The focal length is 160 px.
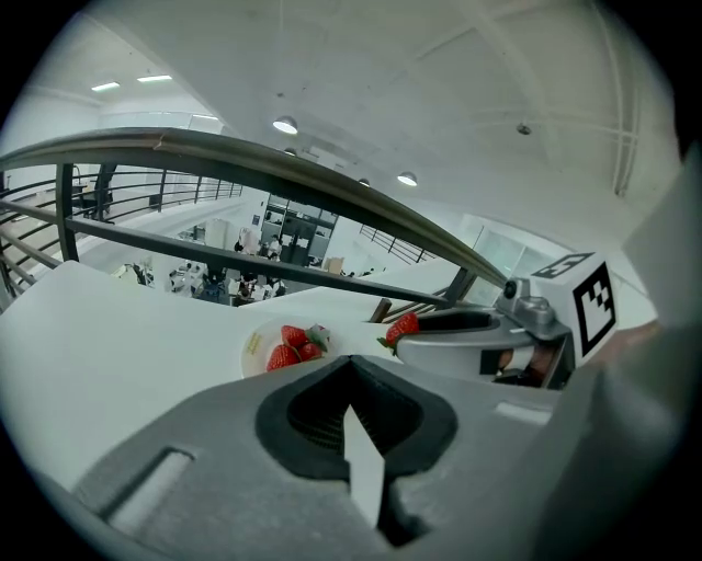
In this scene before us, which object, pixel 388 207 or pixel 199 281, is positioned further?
pixel 199 281

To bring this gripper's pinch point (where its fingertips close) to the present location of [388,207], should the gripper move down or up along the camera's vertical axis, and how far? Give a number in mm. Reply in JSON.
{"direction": "up", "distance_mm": 215}

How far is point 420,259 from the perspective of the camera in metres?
5.112

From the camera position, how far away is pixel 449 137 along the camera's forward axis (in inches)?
114.89

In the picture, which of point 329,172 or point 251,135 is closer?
point 329,172

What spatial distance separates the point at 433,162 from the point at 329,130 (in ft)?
11.503

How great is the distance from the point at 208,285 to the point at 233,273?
3.028 ft

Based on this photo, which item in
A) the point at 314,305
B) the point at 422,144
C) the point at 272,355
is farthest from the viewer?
the point at 422,144

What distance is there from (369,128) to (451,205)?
3.246 metres

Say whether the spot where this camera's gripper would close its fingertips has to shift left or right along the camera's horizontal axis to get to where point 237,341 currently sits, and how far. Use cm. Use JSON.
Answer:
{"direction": "left", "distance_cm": 16.3}

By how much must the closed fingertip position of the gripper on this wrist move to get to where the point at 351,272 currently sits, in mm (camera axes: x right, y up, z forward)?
(0, 349, 8383)

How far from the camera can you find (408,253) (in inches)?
220.86

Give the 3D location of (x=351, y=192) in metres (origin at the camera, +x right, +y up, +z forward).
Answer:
(0.000, 0.176, 0.318)

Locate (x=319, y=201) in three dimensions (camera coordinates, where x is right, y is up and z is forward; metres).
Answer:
(-0.064, 0.156, 0.316)

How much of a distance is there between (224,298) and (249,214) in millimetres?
4183

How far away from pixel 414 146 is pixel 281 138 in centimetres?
473.9

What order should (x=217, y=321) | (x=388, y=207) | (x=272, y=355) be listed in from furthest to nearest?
(x=388, y=207) > (x=217, y=321) > (x=272, y=355)

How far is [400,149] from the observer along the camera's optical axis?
4249 mm

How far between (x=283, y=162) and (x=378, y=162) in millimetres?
6839

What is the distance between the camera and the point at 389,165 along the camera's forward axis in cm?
547.2

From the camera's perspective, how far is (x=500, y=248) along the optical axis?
4.376 meters

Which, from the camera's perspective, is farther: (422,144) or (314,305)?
(422,144)

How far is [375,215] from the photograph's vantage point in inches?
14.37

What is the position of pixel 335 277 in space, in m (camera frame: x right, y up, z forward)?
(-0.043, 0.001, 0.439)

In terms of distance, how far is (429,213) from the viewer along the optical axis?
511.7cm

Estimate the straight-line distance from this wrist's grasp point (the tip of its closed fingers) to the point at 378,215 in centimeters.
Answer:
32.9

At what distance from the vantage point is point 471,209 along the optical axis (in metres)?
3.650
